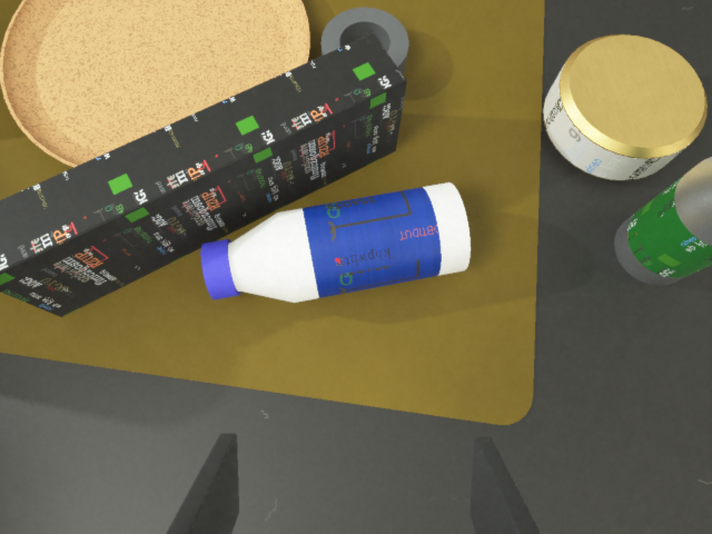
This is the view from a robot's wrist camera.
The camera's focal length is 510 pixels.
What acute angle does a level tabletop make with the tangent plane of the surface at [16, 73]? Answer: 34°
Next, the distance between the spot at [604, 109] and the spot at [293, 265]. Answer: 20 cm
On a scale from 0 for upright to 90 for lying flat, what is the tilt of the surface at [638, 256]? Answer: 1°
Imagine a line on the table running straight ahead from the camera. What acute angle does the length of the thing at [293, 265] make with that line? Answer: 77°
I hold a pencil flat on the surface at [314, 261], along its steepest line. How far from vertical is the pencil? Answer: 59°
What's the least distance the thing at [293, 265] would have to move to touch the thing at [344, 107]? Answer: 1 cm
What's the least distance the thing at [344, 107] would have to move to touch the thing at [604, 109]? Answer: 9 cm
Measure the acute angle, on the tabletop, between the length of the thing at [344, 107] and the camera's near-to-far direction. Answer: 59°
